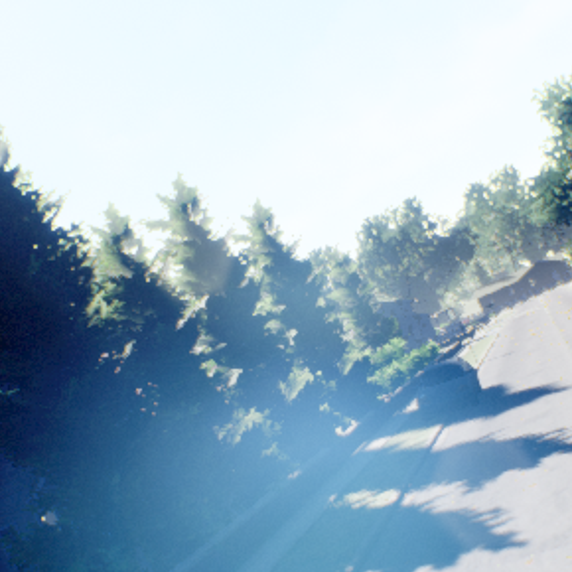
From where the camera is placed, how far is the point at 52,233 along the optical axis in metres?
13.7

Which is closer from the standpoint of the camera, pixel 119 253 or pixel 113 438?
pixel 113 438

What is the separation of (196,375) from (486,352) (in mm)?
27529

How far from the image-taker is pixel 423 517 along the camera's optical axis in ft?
35.2

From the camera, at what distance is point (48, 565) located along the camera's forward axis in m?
11.2

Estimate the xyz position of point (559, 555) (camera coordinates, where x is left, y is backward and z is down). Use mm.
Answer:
(-3199, -6920, 3169)

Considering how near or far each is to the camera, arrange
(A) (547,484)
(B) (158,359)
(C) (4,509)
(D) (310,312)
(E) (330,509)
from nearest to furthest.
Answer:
(A) (547,484), (E) (330,509), (B) (158,359), (C) (4,509), (D) (310,312)

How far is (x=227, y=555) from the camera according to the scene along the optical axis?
12.5 meters

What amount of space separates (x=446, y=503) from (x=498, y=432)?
4623 millimetres

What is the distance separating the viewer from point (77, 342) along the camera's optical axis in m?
13.1

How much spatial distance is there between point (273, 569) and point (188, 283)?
1149 cm

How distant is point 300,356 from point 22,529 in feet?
41.1

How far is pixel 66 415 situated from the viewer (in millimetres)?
11897

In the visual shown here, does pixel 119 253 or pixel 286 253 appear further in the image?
pixel 286 253

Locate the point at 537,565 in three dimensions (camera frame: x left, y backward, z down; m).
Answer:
(-2.94, -6.91, 3.28)

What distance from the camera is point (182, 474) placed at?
1277 cm

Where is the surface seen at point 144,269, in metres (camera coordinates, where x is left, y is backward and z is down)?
(3.60, -16.58, -0.32)

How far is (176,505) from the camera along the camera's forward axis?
11.8 metres

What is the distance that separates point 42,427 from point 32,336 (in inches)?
79.7

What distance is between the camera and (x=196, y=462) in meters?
12.9

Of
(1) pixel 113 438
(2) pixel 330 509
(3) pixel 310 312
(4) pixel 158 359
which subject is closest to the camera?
(1) pixel 113 438

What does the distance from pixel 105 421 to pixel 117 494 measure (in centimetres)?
158

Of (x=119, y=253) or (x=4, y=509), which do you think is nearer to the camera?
(x=119, y=253)
